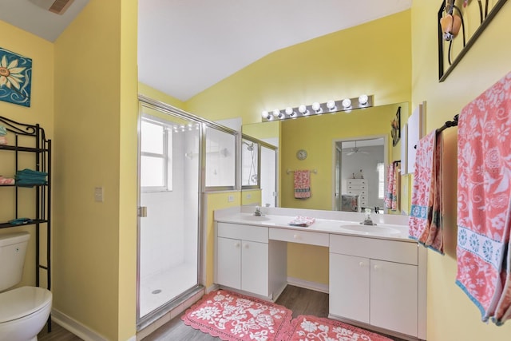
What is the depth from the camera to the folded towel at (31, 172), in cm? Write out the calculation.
Edges: (16, 171), (47, 173)
Physical size parallel to the image plane ~ 23.1 cm
Apparent size = sqrt((47 - 16)**2 + (173 - 171)**2) = 31 px
Focal length ~ 220 px
Depth = focal length * physical size / apparent size = 220 * 23.1 / 31 = 163.9 cm
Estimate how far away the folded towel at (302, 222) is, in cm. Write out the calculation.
Edges: (290, 221), (314, 222)
Physical size parallel to the image plane ~ 24.5 cm
Apparent size = sqrt((314 - 290)**2 + (222 - 221)**2) = 24 px
Depth = focal length * physical size / apparent size = 220 * 24.5 / 24 = 224.6 cm
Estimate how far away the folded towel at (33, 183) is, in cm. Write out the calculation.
Edges: (14, 183), (47, 183)
Physical size parallel to the image plane ~ 24.5 cm
Apparent size = 47 - 14 = 33 px
Depth = focal length * physical size / apparent size = 220 * 24.5 / 33 = 163.3 cm
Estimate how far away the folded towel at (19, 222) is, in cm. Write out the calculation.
Edges: (8, 223), (32, 220)
Physical size parallel to the image plane ~ 17.7 cm
Apparent size = sqrt((32 - 8)**2 + (223 - 220)**2) = 24 px
Depth = focal length * physical size / apparent size = 220 * 17.7 / 24 = 162.2 cm
